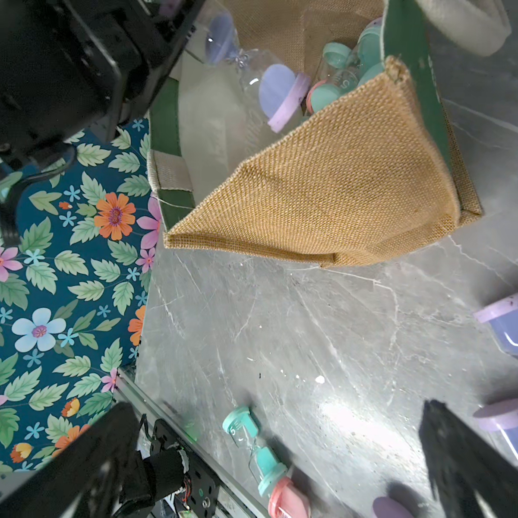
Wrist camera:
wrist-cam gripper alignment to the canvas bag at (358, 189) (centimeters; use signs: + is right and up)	6.0, 3.5
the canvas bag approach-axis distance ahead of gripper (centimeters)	13.4
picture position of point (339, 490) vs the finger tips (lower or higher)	lower
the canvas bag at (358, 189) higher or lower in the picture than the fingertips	higher
